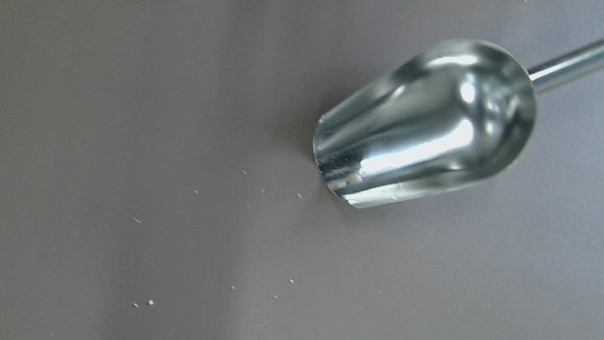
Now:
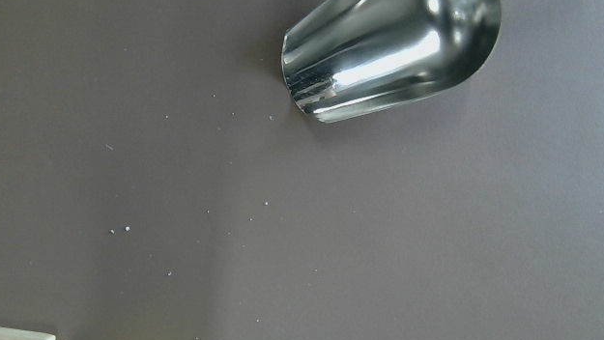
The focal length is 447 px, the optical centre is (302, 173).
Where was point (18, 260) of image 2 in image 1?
[39, 331]
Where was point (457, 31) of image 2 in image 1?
[490, 124]
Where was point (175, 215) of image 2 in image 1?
[199, 291]
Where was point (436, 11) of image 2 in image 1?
[470, 103]
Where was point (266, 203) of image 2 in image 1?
[291, 281]
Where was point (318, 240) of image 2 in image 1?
[342, 321]
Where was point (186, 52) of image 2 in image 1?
[218, 128]
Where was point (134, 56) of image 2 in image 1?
[167, 130]
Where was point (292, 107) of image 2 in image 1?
[322, 187]
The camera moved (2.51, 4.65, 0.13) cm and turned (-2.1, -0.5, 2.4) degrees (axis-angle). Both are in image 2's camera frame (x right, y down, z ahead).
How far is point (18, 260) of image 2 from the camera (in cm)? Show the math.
Match in image 1: (39, 331)
Lens distortion: small
Corrected for the turn = (39, 331) rotated by (2.1, 0.5, -2.4) degrees = (54, 323)
Disparity in y = 323 - 260 = 63 px
Pixels from centre = 323 - 173 = 150 px
Depth = (focal length · move down - pixels from centre · move ahead) / disparity = (447 · 4.65 - 150 · 0.13) / 63 = (2078.55 - 19.5) / 63 = 2059.05 / 63 = 32.7 cm
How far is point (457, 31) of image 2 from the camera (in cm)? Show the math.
Match in image 1: (490, 124)
Lens distortion: small
Corrected for the turn = (490, 124) rotated by (2.1, 0.5, -2.4) degrees = (493, 99)
Disparity in y = 99 - 31 = 68 px
Pixels from centre = 99 - 173 = -74 px
Depth = (focal length · move down - pixels from centre · move ahead) / disparity = (447 · 4.65 - (-74) · 0.13) / 68 = (2078.55 - (-9.62)) / 68 = 2088.17 / 68 = 30.7 cm
